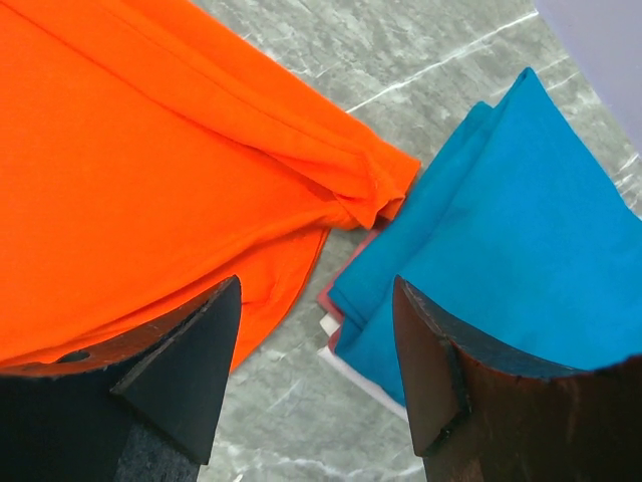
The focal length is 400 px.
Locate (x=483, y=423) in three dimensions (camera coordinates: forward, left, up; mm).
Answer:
(61, -24, -29)

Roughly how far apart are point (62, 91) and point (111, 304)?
0.417 feet

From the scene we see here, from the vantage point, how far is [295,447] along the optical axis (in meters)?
0.268

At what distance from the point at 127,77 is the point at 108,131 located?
34mm

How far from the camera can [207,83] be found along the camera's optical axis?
0.796 feet

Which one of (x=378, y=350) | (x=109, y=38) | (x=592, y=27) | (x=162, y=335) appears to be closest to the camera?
(x=162, y=335)

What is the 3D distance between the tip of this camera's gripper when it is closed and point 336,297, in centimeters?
8.4

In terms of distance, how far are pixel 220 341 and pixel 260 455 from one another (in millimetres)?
179

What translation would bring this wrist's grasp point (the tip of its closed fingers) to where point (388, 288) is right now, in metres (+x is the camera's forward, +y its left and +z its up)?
(0.076, -0.039, -0.010)

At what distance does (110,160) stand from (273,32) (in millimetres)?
135

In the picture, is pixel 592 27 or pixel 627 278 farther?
pixel 592 27

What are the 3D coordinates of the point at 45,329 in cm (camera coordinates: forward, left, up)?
(22.2, 16.1, -5.2)

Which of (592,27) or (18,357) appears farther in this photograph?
(592,27)

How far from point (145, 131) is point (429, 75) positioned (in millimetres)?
206

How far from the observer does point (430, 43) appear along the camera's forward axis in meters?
0.300

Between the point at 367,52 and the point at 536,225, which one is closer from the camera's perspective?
the point at 536,225

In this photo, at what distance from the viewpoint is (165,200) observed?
24.3 centimetres

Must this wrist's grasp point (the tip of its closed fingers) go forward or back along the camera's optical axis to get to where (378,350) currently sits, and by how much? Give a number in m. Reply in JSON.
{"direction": "forward", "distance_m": 0.061}

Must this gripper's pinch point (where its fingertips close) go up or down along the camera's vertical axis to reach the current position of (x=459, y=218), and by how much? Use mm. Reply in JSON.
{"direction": "up", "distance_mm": 31}

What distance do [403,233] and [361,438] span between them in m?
0.155

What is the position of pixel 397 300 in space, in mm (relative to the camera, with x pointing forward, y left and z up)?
(139, -24, -22)

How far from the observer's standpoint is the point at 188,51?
0.789 ft

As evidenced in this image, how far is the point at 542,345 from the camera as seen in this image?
0.243 metres

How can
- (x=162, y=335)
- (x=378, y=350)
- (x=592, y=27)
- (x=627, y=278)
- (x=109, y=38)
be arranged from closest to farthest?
1. (x=162, y=335)
2. (x=378, y=350)
3. (x=109, y=38)
4. (x=627, y=278)
5. (x=592, y=27)

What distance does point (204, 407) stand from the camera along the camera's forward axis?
0.108 meters

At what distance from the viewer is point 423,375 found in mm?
99

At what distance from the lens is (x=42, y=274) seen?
0.222 meters
